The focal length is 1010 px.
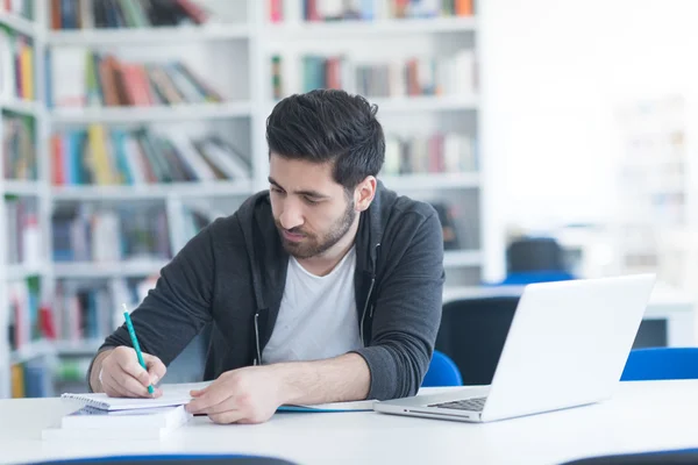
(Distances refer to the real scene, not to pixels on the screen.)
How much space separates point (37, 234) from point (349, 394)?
3.33 m

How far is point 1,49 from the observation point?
4.18 metres

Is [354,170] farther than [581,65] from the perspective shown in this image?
No

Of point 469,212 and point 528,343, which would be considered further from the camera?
point 469,212

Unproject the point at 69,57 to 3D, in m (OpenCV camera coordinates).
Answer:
(-1.32, -0.83, 4.75)

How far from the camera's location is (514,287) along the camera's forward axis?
3660mm

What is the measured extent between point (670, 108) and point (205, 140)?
6.31 m

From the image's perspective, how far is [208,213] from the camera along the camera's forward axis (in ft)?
16.1

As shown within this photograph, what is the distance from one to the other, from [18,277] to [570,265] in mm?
5124

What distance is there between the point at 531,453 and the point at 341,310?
0.85 m

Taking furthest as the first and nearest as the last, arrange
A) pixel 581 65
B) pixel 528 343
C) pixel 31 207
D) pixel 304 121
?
pixel 581 65 → pixel 31 207 → pixel 304 121 → pixel 528 343

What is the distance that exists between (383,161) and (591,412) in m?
0.73

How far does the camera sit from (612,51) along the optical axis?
9.27 metres

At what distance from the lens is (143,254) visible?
15.9ft

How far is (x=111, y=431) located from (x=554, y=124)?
386 inches

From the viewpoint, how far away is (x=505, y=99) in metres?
10.1

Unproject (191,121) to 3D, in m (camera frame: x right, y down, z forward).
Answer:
(-0.78, -0.55, 4.99)

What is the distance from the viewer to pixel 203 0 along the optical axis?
500 cm

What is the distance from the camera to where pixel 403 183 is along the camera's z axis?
16.1ft

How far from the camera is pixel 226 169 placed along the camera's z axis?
4844mm

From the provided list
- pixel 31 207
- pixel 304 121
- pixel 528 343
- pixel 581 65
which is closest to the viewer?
pixel 528 343

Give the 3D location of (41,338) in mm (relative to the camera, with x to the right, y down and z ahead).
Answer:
(-1438, 497, 4707)

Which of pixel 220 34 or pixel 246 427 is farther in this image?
pixel 220 34
